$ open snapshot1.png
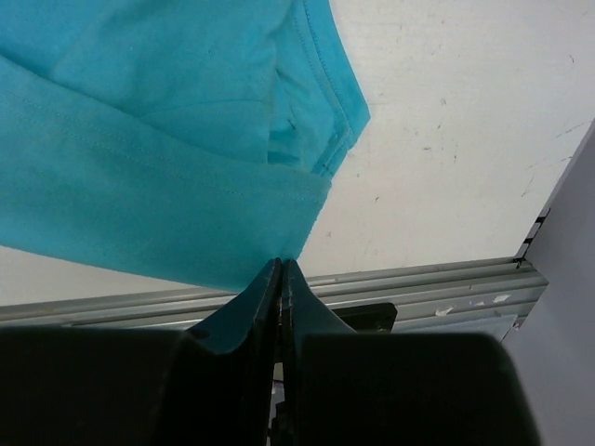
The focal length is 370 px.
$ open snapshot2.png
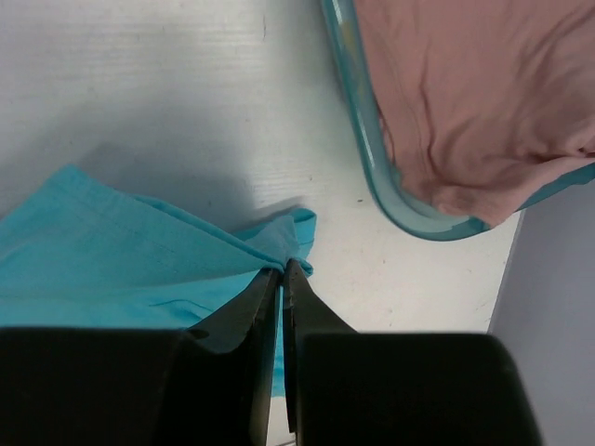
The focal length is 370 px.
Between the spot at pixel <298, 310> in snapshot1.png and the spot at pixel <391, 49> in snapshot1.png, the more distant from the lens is the spot at pixel <391, 49> in snapshot1.png.
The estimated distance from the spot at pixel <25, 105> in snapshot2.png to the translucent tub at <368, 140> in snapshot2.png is 8.1 inches.
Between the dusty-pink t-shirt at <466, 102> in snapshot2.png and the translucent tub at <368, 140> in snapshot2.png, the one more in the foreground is the translucent tub.
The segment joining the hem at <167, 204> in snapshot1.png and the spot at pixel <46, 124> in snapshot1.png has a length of 3.1 inches.
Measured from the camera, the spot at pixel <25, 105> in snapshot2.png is 8.6 inches away.
